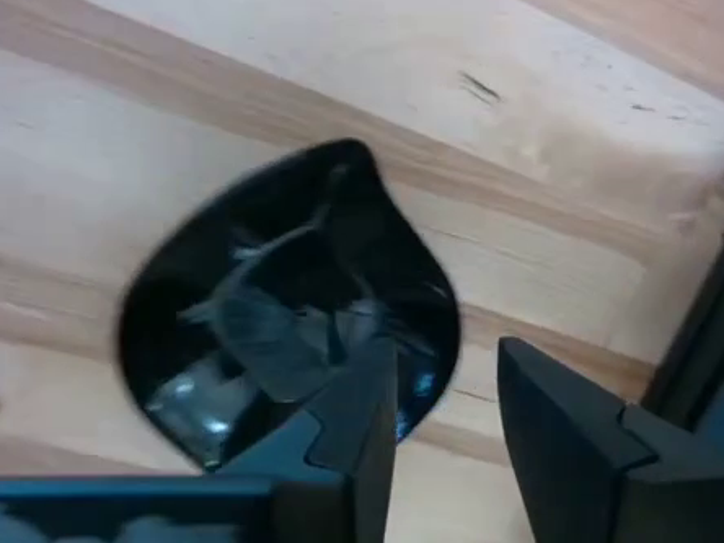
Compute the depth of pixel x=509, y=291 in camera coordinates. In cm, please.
17 cm from the camera.

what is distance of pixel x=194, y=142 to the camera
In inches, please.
I'd estimate 6 in.

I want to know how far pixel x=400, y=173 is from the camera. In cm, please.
Pixel x=400, y=173 sits about 16 cm away.

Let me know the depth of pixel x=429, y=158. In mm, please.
156 mm, roughly.

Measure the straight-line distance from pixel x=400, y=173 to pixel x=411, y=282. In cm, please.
roughly 3 cm

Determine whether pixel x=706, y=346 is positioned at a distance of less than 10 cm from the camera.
no

